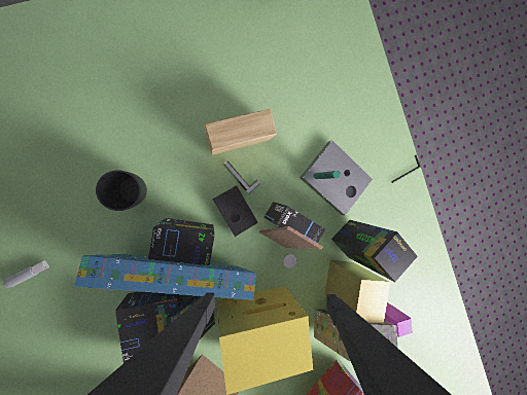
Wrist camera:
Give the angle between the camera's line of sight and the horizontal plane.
77°
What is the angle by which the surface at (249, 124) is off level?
0°
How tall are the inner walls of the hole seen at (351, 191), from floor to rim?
10 mm
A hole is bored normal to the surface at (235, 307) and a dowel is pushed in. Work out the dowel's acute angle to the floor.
4°
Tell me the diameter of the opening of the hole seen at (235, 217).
16 mm
